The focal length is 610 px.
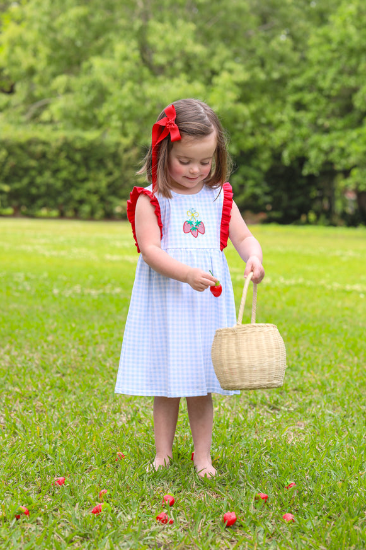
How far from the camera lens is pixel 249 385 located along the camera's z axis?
223cm

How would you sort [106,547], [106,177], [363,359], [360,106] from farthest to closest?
1. [106,177]
2. [360,106]
3. [363,359]
4. [106,547]

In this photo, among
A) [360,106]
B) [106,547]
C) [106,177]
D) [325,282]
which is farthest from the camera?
[106,177]

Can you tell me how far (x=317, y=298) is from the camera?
7.01 meters

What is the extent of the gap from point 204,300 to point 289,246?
12377 mm

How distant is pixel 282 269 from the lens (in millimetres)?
9894

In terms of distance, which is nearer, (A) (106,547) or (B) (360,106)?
(A) (106,547)

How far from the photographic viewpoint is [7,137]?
23.7 meters

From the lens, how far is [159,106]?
19028mm

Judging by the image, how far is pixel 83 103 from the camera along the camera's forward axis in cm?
1941

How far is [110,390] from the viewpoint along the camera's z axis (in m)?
3.58

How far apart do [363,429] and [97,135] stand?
21.9m

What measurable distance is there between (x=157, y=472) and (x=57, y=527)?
53cm

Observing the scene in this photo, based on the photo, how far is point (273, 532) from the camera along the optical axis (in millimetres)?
2035

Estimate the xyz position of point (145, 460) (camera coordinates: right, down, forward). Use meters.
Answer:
(-0.16, 0.79, 2.61)

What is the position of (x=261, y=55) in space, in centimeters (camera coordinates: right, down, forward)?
(256, -711, 1975)

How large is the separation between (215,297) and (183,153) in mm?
588

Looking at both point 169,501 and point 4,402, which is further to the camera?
point 4,402

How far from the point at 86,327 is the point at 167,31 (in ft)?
49.2

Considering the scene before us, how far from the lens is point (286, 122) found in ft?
64.8

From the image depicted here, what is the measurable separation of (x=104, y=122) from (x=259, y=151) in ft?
22.3

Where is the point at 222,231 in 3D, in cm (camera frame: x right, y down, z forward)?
(17, -18, 258)

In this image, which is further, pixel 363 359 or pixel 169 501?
pixel 363 359
